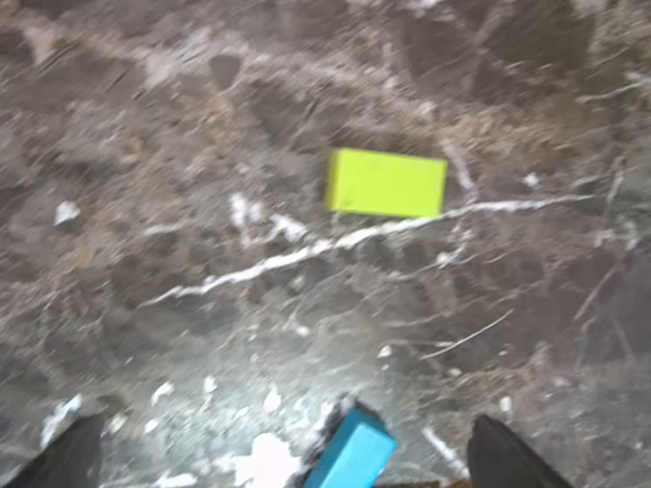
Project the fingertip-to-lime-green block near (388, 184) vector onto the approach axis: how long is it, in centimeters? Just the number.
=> 13.8
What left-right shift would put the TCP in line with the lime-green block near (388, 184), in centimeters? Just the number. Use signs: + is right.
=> 5.3
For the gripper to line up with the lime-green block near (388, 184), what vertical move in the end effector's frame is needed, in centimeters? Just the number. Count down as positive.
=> -0.2
